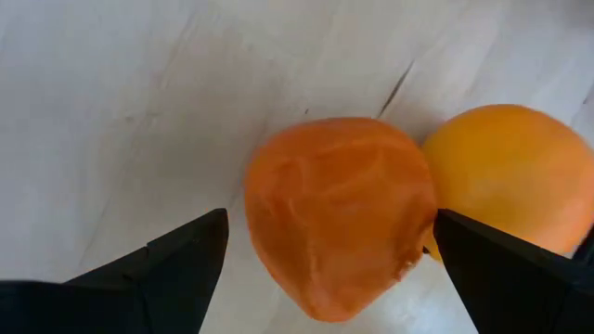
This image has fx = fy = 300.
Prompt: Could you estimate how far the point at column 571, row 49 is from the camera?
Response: 211 millimeters

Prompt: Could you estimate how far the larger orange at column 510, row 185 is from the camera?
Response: 124 millimeters

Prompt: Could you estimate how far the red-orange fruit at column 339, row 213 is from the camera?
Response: 92 millimeters

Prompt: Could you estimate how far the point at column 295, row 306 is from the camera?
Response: 176 millimeters

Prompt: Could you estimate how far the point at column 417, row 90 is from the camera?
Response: 169 millimeters

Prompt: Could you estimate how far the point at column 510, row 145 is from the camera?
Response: 127 millimeters

